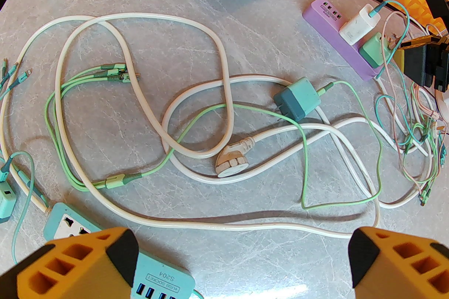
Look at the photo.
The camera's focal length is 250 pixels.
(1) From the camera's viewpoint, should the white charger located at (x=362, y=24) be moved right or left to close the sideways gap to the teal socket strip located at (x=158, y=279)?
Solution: left
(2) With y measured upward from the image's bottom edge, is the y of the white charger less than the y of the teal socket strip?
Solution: no
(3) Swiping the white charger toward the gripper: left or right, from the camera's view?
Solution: left
